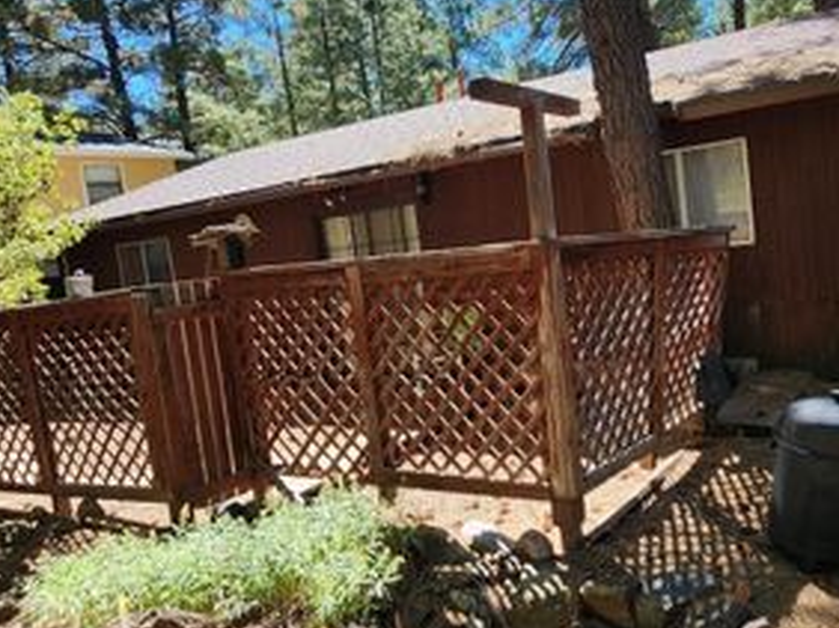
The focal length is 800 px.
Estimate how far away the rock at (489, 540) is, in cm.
369.5
